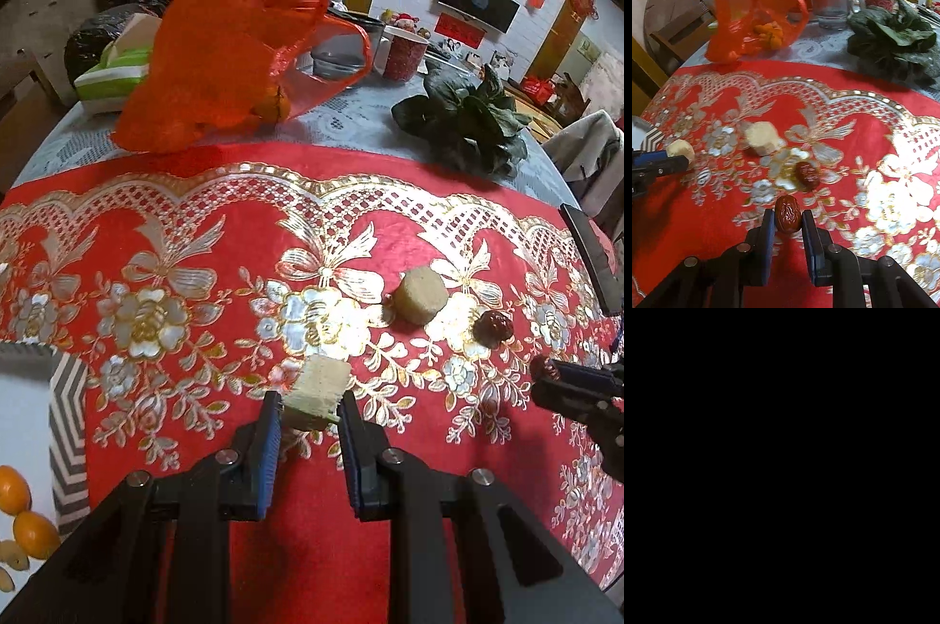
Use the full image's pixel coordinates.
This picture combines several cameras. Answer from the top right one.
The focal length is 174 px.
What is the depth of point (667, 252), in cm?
17.4
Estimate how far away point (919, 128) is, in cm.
15.5
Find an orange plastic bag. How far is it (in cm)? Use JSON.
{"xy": [757, 25], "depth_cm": 31.4}
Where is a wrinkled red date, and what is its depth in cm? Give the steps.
Pixel: (788, 214)
Opposite edges: (785, 195), (791, 234)
Span in the image = √((791 - 785)² + (234 - 195)²) = 39 px
True span ≈ 2.7 cm
Depth = focal length · true span / span in the image = 174 · 2.7 / 39 = 12.0 cm
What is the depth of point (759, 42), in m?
0.26
